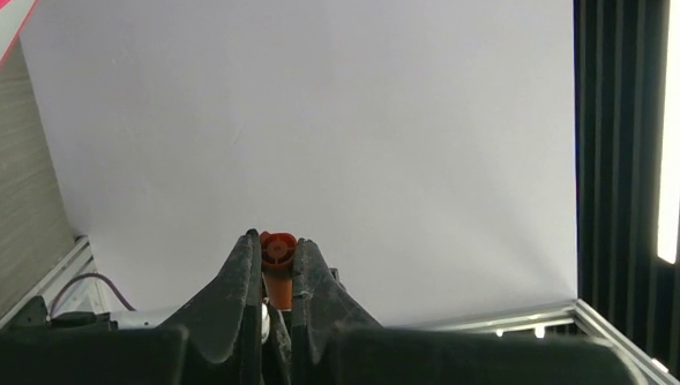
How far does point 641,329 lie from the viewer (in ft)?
8.792

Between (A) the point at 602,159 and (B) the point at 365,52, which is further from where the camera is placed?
(A) the point at 602,159

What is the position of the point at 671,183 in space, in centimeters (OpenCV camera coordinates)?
(145.5, -4.0, 237.1)

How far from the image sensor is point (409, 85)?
0.877m

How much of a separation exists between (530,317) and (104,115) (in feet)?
2.918

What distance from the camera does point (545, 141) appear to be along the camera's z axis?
3.088 ft

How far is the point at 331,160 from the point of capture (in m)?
0.898

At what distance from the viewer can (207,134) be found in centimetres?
85.4

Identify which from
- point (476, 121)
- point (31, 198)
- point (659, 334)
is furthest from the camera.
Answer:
point (659, 334)

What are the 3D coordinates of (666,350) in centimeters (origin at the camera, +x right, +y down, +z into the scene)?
(153.2, 74.9, 254.6)

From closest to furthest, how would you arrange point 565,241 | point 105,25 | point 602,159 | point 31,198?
point 31,198, point 105,25, point 565,241, point 602,159

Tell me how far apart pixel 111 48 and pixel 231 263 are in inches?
31.82

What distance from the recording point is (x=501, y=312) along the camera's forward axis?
1.037 metres

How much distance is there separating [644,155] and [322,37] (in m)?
2.211

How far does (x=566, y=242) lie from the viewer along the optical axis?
1.010 metres

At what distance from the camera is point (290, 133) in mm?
873

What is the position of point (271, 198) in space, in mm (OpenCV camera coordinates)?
(-126, 11, 904)

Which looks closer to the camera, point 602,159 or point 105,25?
point 105,25

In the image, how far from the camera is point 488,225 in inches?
38.43

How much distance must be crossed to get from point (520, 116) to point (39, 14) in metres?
0.839

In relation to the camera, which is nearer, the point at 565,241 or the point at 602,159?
the point at 565,241

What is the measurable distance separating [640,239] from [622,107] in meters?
0.650

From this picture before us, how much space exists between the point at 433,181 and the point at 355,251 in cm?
19.5
